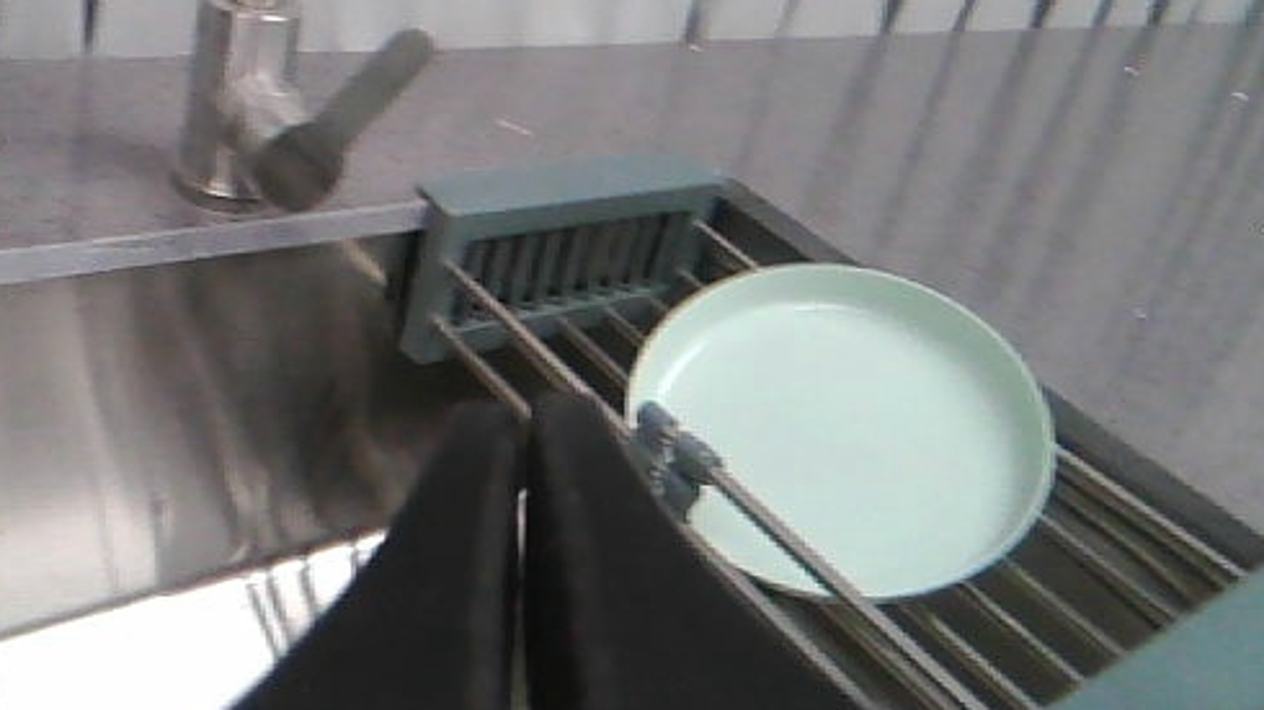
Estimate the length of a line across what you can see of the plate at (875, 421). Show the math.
Actual size ≈ 17.9 cm
Opposite edges: (701, 292), (1022, 530)
Apparent size = sqrt((1022 - 701)^2 + (530 - 292)^2) = 400 px
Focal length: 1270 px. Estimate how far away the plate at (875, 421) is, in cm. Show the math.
Distance = focal length * actual size / apparent size = 1270 * 17.9 / 400 = 56.8 cm
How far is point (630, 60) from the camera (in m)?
0.86
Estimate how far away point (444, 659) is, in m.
0.08
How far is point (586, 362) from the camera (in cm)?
67.4
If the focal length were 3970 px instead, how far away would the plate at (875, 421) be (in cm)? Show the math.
Distance = focal length * actual size / apparent size = 3970 * 17.9 / 400 = 177.7 cm
